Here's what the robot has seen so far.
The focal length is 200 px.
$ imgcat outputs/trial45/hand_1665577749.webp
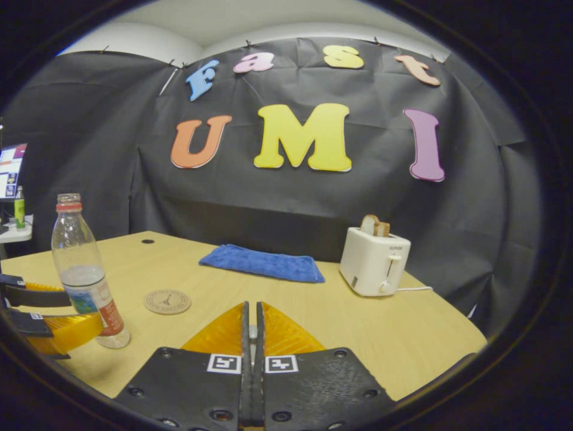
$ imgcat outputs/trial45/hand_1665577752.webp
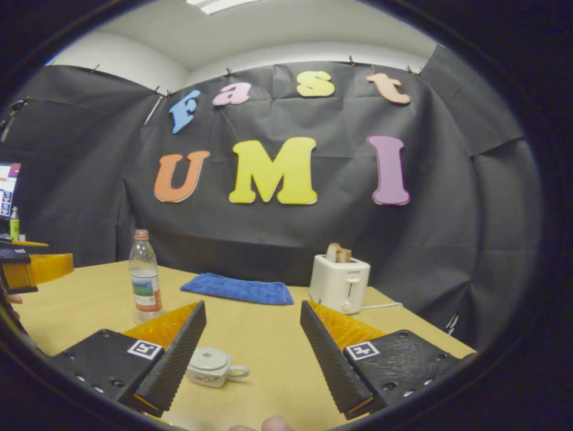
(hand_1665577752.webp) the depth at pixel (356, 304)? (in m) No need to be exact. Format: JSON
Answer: {"value_m": 0.44}
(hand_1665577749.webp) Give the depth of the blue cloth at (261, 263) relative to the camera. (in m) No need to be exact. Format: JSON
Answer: {"value_m": 0.54}
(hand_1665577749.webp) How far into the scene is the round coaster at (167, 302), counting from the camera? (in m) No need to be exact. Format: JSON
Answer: {"value_m": 0.27}
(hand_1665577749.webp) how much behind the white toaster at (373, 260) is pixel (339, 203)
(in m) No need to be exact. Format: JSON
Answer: {"value_m": 0.25}
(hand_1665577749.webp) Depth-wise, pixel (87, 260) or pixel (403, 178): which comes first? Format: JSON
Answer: {"value": "pixel (87, 260)"}
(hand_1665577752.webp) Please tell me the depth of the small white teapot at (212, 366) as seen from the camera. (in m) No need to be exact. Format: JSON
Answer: {"value_m": 0.14}
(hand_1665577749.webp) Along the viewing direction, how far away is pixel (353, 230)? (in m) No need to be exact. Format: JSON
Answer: {"value_m": 0.57}
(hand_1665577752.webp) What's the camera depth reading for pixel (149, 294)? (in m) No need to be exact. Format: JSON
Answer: {"value_m": 0.27}
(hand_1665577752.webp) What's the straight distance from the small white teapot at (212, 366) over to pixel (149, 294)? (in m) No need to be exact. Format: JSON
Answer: {"value_m": 0.22}
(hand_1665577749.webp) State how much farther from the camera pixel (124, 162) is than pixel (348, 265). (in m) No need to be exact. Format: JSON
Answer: {"value_m": 0.33}
